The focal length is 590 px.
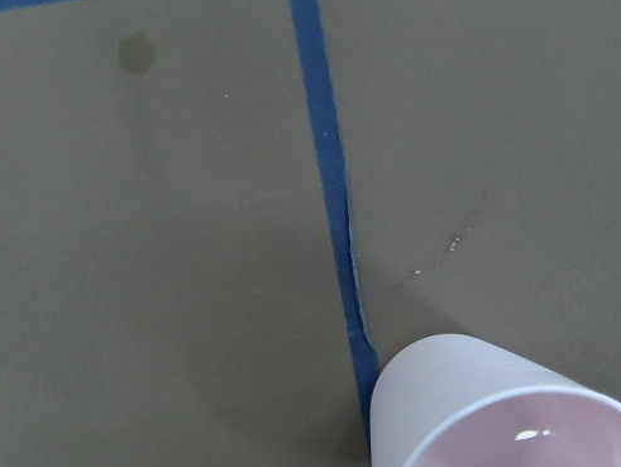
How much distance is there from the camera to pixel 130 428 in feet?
0.72

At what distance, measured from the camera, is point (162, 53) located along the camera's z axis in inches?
8.14

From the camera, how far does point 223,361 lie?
21.9 cm

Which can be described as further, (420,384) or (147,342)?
(147,342)

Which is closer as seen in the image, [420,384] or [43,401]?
[420,384]

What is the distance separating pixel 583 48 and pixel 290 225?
125 mm

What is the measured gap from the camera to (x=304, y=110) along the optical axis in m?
0.21

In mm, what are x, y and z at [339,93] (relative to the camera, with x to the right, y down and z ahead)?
(10, -50, 210)

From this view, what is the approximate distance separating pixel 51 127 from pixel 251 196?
7.2 centimetres

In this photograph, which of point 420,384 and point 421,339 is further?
point 421,339

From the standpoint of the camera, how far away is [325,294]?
0.714 ft

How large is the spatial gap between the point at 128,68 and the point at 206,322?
3.67 inches

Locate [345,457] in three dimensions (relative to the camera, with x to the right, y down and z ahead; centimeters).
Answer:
(1.4, 8.6, 22.4)

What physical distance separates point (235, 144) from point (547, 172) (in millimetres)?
115

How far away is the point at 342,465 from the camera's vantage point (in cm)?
22.4

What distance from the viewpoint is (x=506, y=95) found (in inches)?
8.37

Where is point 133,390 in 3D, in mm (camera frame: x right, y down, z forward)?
(-65, 58, 218)

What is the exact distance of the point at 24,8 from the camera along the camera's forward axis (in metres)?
0.20

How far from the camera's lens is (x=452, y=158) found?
214 millimetres

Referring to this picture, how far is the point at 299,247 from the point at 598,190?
11.5 centimetres

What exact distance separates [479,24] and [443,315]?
0.351 ft
